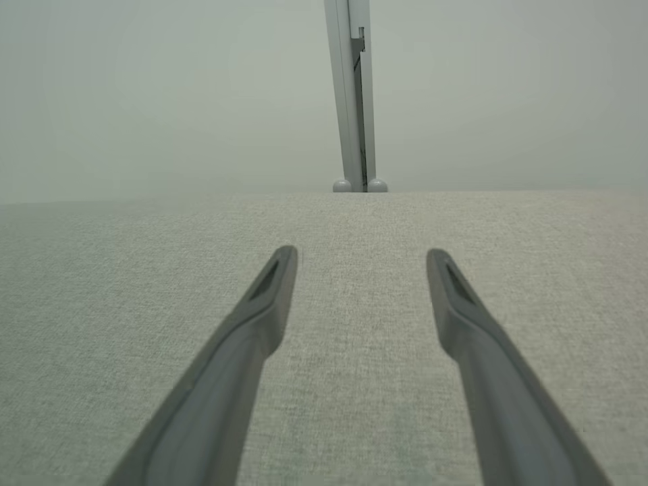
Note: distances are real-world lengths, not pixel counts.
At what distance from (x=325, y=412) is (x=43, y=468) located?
0.433 feet

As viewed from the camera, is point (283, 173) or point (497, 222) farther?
point (283, 173)

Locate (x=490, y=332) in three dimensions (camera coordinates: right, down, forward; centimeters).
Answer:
(3.8, 2.1, 7.1)

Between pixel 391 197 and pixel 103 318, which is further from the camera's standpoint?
pixel 391 197

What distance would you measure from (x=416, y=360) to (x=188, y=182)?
27.38 inches

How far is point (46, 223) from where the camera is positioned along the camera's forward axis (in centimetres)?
40.2

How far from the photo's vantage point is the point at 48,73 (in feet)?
2.200

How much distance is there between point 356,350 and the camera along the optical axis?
183mm

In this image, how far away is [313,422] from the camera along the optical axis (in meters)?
0.156

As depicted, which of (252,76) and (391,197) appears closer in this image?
(391,197)

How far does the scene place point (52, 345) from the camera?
223 millimetres

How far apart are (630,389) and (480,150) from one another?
0.506m

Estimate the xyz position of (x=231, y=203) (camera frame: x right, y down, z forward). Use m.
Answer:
(-0.102, -0.044, 0.381)

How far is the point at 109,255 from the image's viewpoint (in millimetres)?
306

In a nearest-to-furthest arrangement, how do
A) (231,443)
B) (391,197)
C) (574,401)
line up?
(231,443) < (574,401) < (391,197)

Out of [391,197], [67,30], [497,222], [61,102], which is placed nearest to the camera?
[497,222]

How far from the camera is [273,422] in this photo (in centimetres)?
15.9

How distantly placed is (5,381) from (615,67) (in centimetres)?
76.3

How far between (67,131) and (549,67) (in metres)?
0.934

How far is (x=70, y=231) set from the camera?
366mm

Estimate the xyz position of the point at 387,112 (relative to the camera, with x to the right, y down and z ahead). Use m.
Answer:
(0.112, -0.231, 0.568)

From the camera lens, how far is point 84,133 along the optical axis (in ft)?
2.409

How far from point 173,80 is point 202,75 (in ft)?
0.196
